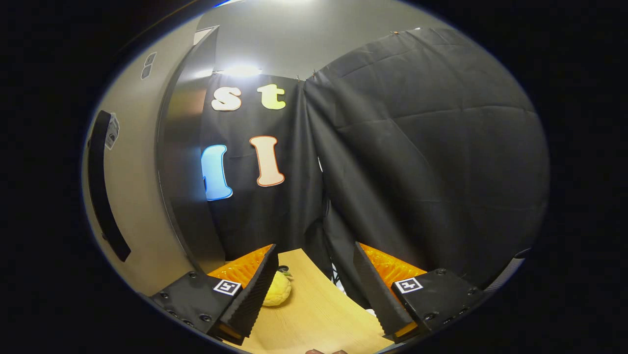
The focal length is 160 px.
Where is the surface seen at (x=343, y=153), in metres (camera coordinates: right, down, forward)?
(0.151, -0.159, 0.788)

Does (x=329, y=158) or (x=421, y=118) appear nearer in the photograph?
(x=421, y=118)

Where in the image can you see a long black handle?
[102,198]

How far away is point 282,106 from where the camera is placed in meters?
0.933

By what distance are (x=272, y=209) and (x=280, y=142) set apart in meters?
0.441

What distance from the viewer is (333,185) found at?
33.60 inches

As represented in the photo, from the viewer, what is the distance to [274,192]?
0.829 meters

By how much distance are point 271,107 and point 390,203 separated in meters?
0.927

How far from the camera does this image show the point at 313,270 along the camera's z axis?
597mm

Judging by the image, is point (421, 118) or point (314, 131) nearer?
point (421, 118)

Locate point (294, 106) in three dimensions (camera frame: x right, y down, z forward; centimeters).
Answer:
(-14.5, -59.1, 98.5)

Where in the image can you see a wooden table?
[314,319]

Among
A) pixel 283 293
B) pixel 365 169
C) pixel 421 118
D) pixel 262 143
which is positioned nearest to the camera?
pixel 283 293

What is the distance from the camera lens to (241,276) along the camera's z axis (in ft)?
0.266

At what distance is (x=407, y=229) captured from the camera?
1.661 ft

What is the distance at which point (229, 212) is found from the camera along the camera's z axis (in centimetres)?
66.2

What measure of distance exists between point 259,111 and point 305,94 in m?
0.419

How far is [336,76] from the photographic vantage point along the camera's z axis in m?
0.748

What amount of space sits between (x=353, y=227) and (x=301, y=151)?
591mm

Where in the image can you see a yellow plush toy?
(276, 290)
